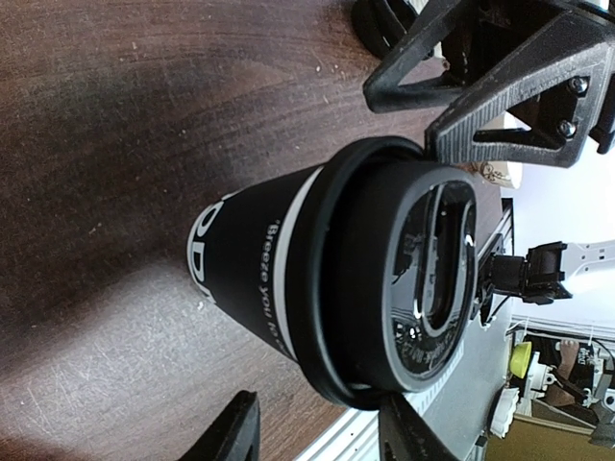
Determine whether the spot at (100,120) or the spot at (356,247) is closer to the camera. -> the spot at (356,247)
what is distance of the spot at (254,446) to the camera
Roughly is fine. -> 9 cm
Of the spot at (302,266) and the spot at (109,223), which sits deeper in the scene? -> the spot at (109,223)
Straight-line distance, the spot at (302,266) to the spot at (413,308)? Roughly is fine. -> 4 cm
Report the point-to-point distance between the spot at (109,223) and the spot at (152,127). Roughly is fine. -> 5 cm
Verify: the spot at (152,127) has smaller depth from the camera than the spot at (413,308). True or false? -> false
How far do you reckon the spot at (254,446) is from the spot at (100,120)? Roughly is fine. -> 15 cm
